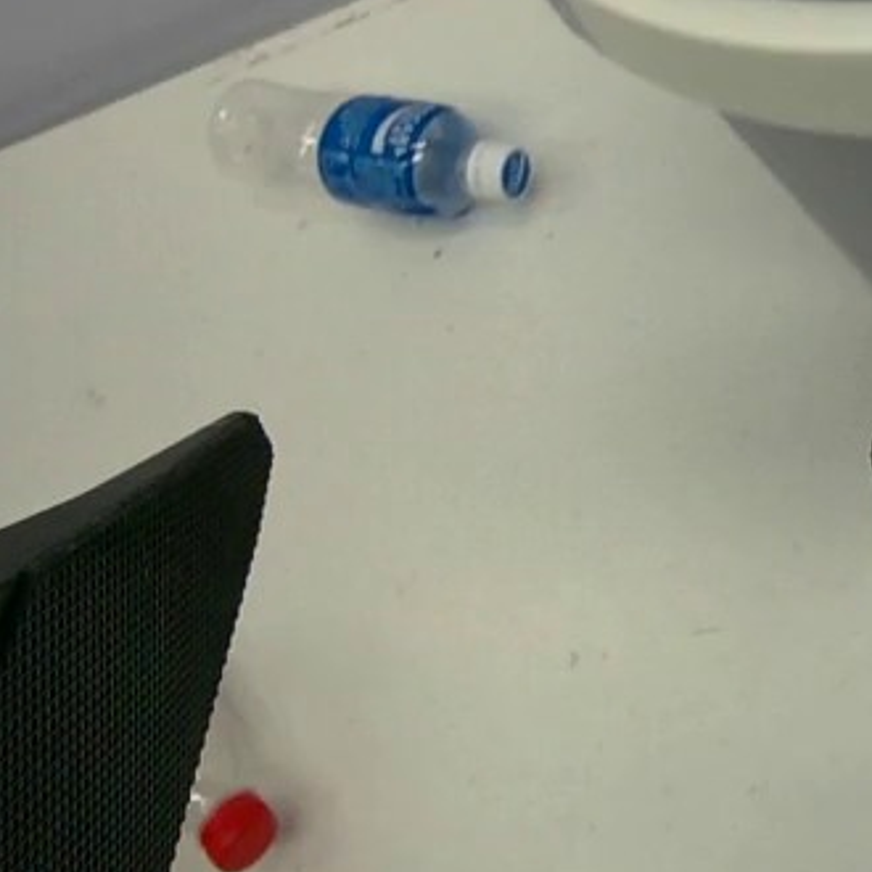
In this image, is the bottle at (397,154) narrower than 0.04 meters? No.
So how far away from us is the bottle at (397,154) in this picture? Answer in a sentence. The bottle at (397,154) appears at a camera distance of 54.2 centimeters.
